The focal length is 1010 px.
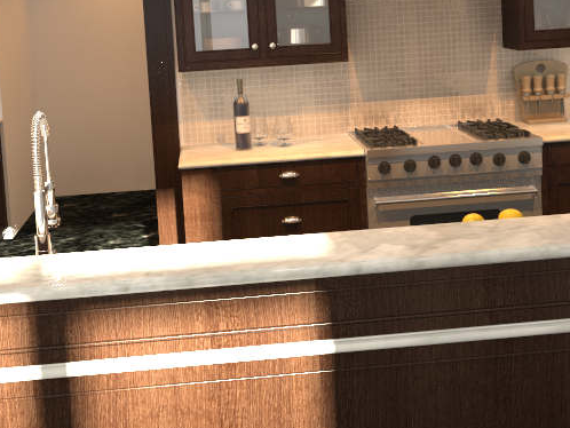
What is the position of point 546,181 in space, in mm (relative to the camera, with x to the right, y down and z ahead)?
(1352, -170, 5236)

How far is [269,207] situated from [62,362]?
280 centimetres

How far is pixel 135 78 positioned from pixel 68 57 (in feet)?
2.05

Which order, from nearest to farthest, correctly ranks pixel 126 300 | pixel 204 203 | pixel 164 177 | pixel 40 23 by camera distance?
pixel 126 300 → pixel 204 203 → pixel 164 177 → pixel 40 23

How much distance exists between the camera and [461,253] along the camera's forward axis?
2431 millimetres

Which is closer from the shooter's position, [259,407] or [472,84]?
[259,407]

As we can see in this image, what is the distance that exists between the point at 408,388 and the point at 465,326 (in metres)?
0.20

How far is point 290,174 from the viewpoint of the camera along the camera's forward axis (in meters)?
5.09

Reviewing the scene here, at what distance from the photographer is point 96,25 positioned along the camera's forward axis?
8.90 meters

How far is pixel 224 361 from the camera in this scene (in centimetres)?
242

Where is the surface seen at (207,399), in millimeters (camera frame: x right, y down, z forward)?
(-182, 433, 2470)

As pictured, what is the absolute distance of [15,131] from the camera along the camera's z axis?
7954 mm

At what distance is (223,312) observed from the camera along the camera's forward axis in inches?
95.5

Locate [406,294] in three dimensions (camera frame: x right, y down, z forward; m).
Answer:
(0.29, 0.19, 2.46)

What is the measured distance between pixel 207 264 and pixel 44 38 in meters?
6.92

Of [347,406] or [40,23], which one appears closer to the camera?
[347,406]

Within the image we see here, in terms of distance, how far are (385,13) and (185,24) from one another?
1.15m

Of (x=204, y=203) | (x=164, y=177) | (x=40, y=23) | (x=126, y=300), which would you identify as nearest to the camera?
(x=126, y=300)

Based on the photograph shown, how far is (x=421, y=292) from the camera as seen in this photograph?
2.46 metres

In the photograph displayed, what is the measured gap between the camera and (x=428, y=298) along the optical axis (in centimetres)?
246

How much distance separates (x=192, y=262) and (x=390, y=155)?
2.71 m

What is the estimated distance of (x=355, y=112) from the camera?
18.7 feet

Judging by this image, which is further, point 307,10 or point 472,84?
point 472,84
